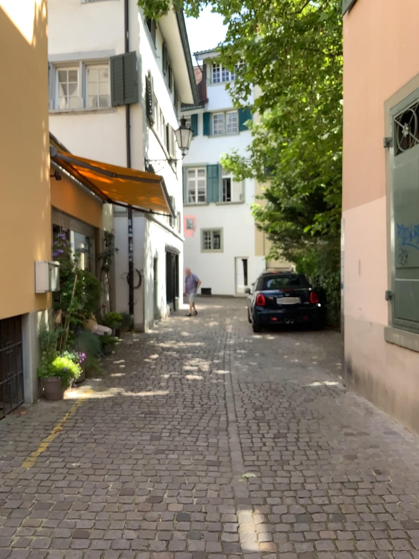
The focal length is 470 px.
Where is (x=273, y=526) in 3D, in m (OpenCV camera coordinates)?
(0.36, 1.41, 2.67)

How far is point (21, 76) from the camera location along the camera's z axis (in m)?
4.83

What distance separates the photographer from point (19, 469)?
3391mm

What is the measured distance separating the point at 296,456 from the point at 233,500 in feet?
2.81

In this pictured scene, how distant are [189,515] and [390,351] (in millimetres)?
2722

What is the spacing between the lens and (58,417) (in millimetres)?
4629

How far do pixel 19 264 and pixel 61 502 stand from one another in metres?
2.60

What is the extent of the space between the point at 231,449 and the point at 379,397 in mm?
1803

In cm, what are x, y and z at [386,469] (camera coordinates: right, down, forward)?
(126, 137, 336)

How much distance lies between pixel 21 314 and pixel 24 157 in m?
1.64

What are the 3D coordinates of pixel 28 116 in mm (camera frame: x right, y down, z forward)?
(-1937, -1724, 4996)

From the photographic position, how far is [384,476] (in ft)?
10.7

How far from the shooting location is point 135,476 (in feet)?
10.9

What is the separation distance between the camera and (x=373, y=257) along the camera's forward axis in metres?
4.86

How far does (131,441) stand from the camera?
400cm

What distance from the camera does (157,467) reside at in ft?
11.4

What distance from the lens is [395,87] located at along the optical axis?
4258mm

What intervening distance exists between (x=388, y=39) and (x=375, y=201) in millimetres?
1528
